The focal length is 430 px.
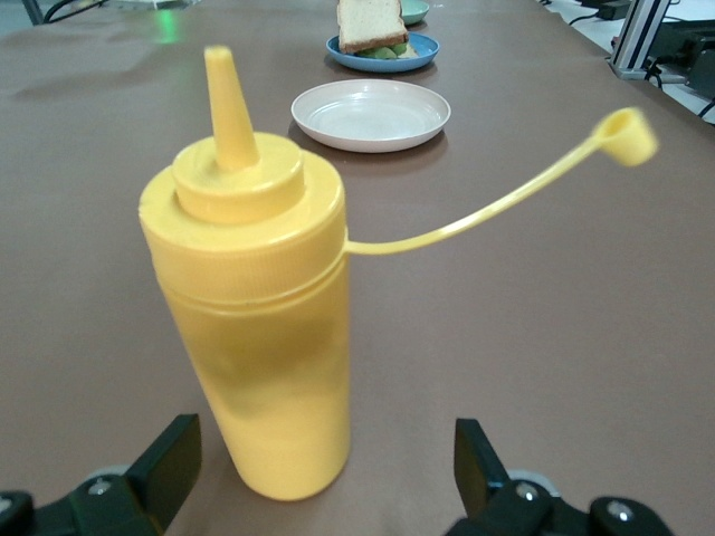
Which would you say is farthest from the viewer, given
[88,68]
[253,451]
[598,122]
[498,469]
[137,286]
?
[88,68]

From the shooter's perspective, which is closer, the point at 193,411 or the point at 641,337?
the point at 193,411

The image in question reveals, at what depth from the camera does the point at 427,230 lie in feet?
1.255

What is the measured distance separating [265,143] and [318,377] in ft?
0.280

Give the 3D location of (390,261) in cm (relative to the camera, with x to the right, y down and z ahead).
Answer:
(2.4, -0.6, 35.1)

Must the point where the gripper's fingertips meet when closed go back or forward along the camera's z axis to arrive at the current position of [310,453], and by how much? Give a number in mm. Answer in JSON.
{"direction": "forward", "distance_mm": 25}

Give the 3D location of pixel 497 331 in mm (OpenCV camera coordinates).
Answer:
(94, 42, 296)

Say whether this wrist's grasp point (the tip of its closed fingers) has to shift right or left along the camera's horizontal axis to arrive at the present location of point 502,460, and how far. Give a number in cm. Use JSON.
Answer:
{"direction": "right", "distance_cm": 8.6}

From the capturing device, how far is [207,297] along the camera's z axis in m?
0.124

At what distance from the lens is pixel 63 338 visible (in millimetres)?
293

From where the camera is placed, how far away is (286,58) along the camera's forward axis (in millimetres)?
757

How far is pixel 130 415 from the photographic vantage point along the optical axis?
9.83 inches

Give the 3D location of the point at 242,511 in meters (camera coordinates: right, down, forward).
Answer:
(-0.058, 0.119, 0.211)

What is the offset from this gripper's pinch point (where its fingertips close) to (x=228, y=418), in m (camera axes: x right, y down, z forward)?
(-0.041, -0.001, 0.007)

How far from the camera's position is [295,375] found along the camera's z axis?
152 millimetres

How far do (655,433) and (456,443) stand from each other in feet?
0.548

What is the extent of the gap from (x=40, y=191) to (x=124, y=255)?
0.161 m

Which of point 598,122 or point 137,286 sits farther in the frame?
point 598,122

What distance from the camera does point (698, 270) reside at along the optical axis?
1.120 ft

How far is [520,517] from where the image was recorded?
9.4 cm

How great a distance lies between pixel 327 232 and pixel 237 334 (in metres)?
0.042

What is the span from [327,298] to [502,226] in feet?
0.938

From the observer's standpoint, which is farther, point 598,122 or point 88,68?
point 88,68

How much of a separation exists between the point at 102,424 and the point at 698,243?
0.469 meters

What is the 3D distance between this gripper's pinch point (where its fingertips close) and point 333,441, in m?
0.038

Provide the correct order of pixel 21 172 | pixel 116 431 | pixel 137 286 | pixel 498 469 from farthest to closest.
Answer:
1. pixel 21 172
2. pixel 137 286
3. pixel 116 431
4. pixel 498 469

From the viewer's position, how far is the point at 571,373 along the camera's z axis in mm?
270
